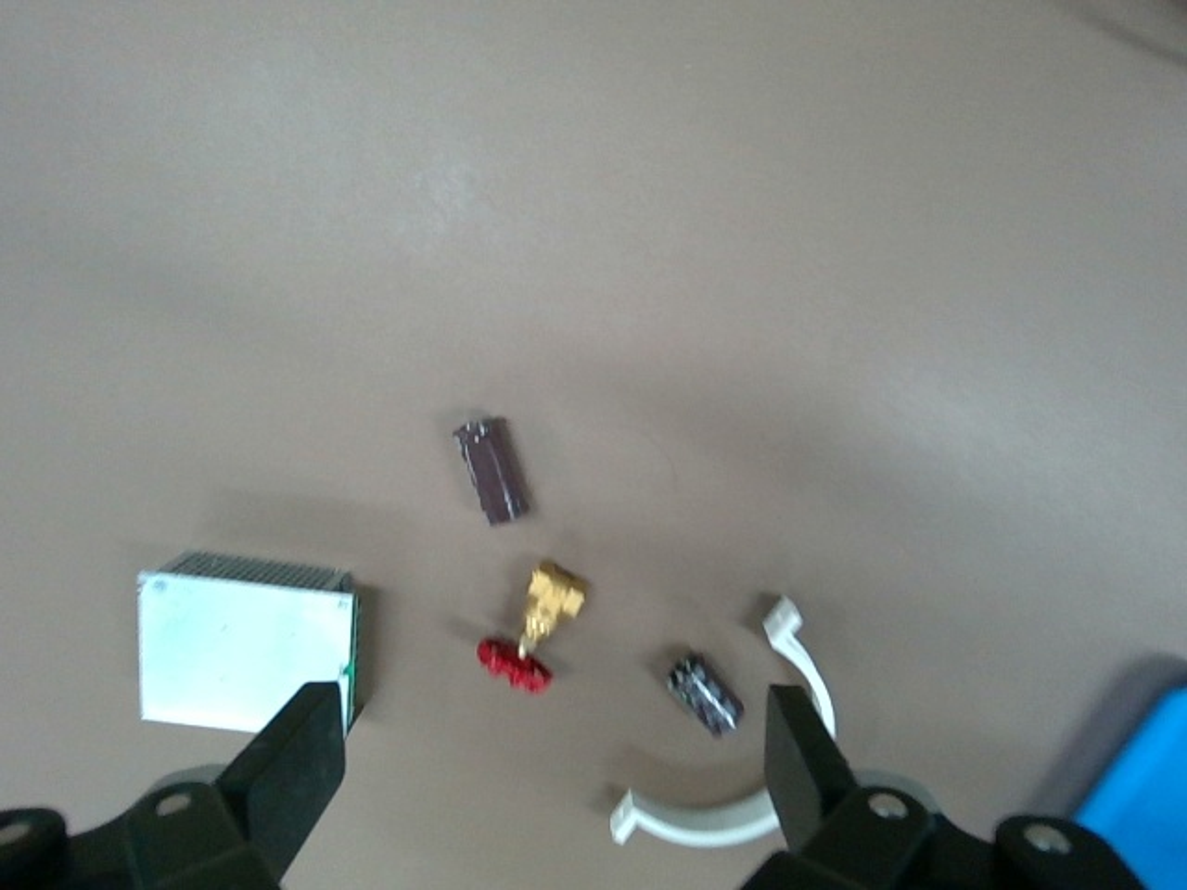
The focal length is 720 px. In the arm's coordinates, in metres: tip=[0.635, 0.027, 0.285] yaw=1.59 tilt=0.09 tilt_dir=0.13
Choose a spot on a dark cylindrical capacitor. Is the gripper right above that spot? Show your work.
Dark cylindrical capacitor: at (490, 470)
Where the gripper would land: (578, 471)
Error right in the image ≈ -0.052 m
Error up in the image ≈ 0.007 m
Image right, in the arm's axes = (cos(yaw), sin(yaw)) = (cos(1.59), sin(1.59)) = (-0.019, 1.000)
Image up, in the arm's axes = (-sin(yaw), cos(yaw)) = (-1.000, -0.019)
Move = error right * image right + error up * image up = -0.052 * (-0.019, 1.000) + 0.007 * (-1.000, -0.019) = (-0.006, -0.052) m
Target = tip + move = (0.635, 0.027) + (-0.006, -0.052) = (0.629, -0.025) m
Length of the move = sqrt((-0.006)^2 + (-0.052)^2) = 0.052 m
Lined up (within 0.02 m)? 0.052 >= 0.02, so no
